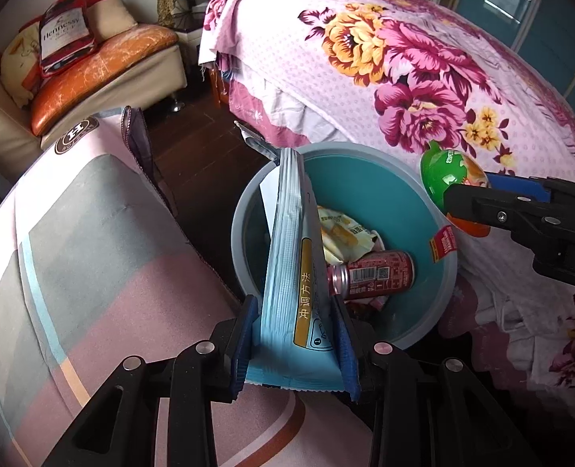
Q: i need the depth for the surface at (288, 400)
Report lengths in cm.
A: Depth: 13.1 cm.
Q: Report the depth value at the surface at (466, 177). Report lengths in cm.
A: 10.8 cm, roughly.
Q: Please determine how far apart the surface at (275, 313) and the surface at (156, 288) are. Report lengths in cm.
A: 10.3 cm
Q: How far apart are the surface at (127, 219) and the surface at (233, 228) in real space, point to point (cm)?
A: The distance is about 9.7 cm.
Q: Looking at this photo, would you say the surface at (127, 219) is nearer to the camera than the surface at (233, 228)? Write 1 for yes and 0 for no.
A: 1
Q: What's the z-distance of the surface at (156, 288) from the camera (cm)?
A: About 14.5 cm from the camera.
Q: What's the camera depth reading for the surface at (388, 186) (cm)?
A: Approximately 29.0 cm.
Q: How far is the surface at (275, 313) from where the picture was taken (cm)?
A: It's 8.5 cm away.
